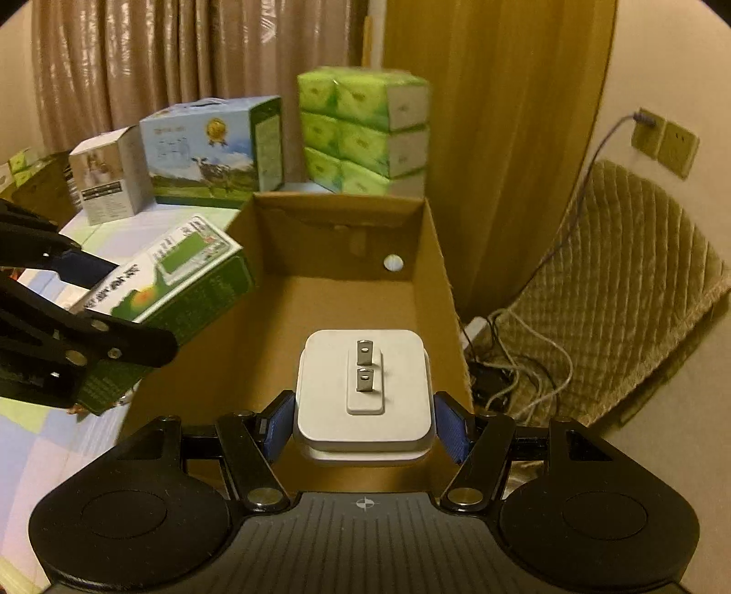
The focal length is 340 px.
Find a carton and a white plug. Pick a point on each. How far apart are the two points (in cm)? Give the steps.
Carton: at (211, 151), depth ≈ 54.0 cm
White plug: at (364, 384), depth ≈ 12.7 cm
Difference in the image plane ≈ 43.6 cm
Depth difference = 54.0 − 12.7 = 41.3 cm
Distance = √(difference in the image plane² + depth difference²) = √(43.6² + 41.3²) = 60.1 cm
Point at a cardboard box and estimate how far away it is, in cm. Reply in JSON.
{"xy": [108, 163], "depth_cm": 50.9}
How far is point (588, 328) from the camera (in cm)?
57.7
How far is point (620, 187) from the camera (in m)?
0.488
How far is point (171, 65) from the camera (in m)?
1.013
